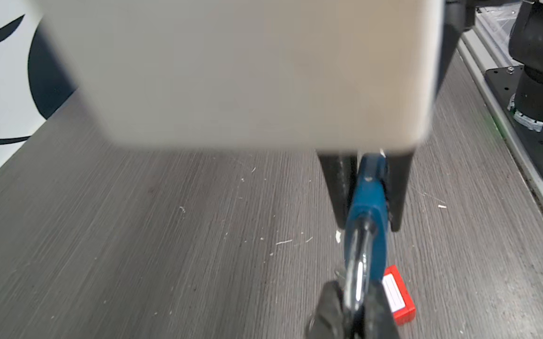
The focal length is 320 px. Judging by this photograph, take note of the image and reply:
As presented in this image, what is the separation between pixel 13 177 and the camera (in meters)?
0.552

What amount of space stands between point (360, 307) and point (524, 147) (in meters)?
0.365

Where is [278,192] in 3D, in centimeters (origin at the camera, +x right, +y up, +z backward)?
(1.2, -2.4, -39.2)

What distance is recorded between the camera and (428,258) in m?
0.288

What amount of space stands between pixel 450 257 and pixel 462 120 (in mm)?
188

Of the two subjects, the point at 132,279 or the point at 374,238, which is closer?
the point at 374,238

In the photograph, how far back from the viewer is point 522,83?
309 millimetres

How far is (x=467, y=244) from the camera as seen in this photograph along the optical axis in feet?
0.925

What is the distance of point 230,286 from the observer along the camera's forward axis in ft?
1.110

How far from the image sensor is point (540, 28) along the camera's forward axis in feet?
0.823

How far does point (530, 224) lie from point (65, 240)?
508 millimetres

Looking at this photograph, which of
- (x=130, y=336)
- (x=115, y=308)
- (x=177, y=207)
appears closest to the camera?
(x=130, y=336)

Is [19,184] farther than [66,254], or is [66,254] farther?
[19,184]

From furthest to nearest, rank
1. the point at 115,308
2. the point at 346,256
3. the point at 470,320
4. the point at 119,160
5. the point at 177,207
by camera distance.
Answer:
the point at 119,160
the point at 177,207
the point at 115,308
the point at 470,320
the point at 346,256

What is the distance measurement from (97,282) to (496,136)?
0.472m

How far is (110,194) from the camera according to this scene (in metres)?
0.472

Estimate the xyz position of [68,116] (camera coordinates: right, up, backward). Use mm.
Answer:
(-330, 92, -629)

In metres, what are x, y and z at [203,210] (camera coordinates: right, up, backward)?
(-0.072, -0.041, -0.408)

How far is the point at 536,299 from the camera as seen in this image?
0.238 meters

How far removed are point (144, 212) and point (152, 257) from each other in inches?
2.54

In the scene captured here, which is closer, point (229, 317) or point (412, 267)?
point (412, 267)

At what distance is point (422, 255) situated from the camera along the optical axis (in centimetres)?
29.1

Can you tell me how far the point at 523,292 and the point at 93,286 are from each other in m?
0.412
